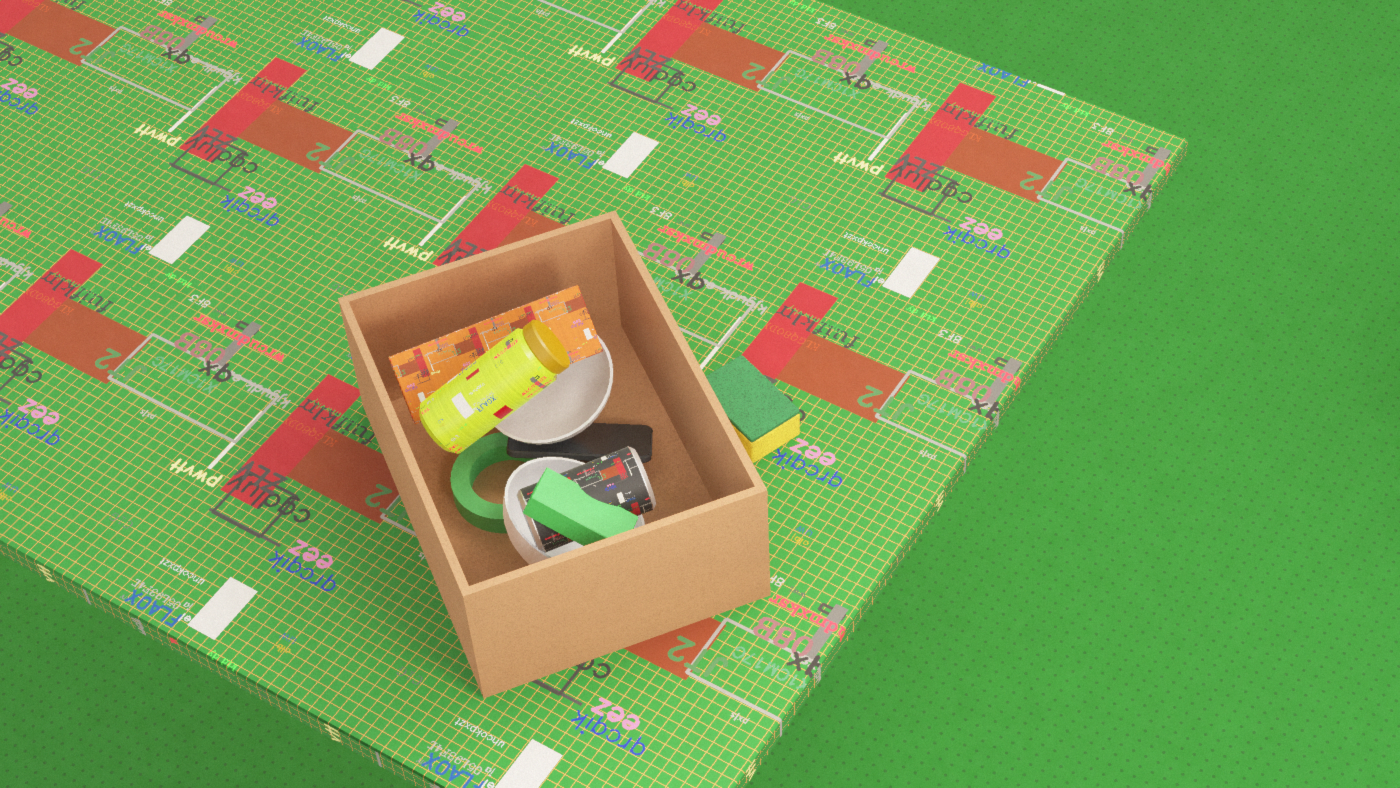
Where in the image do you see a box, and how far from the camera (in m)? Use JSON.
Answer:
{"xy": [575, 511], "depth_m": 2.247}

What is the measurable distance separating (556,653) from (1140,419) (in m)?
1.593

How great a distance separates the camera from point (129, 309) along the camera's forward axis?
2.633 metres

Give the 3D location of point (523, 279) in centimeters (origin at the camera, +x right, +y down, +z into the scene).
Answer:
(-18.3, -11.9, 247.1)

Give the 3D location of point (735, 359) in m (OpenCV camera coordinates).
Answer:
(0.037, -0.036, 2.496)

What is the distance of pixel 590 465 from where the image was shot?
2288mm

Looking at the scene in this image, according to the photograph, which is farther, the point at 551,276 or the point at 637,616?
the point at 551,276

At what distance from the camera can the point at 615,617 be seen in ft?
7.459

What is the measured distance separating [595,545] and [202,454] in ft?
1.743

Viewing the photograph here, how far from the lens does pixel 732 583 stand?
2.309 m

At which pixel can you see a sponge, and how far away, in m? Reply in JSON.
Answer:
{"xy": [754, 407], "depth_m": 2.453}

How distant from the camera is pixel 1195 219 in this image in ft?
12.795

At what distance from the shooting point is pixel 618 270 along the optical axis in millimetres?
2502

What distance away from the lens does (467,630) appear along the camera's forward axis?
222.0 cm

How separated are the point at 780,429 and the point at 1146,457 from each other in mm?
1284

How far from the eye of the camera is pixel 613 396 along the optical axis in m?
2.519

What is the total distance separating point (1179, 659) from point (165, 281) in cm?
153.5

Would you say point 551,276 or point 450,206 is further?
point 450,206

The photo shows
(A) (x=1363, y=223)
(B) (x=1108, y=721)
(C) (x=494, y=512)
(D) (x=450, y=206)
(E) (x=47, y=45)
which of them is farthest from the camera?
(A) (x=1363, y=223)
